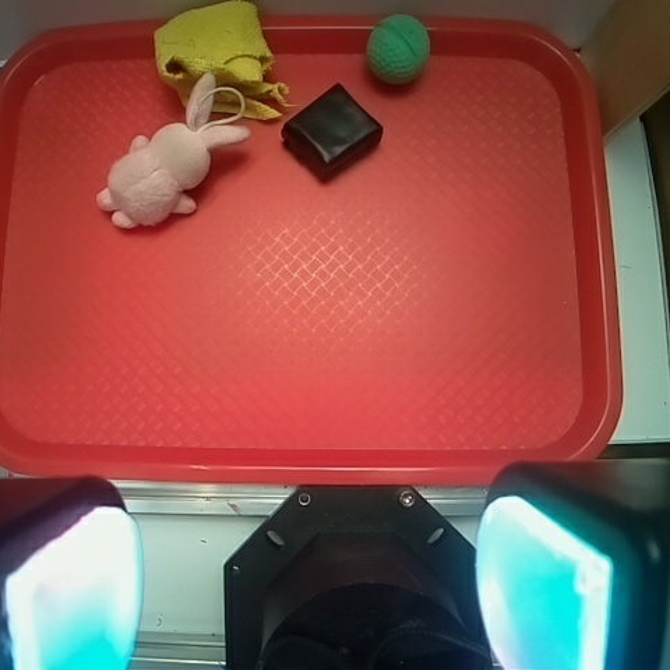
Input: Find the depth of the black square block near <334, 129>.
1) 6.7 inches
2) 11.2 inches
Output: 2) 11.2 inches
Input: Next, the distance between the cloth near <214, 49> and the pale pink plush bunny near <158, 172>.
1) 3.5 inches
2) 1.8 inches
3) 6.7 inches
Output: 1) 3.5 inches
Input: How wide does the black square block near <334, 129> measure?
1) 3.5 inches
2) 2.0 inches
3) 1.1 inches
4) 6.3 inches
Output: 2) 2.0 inches
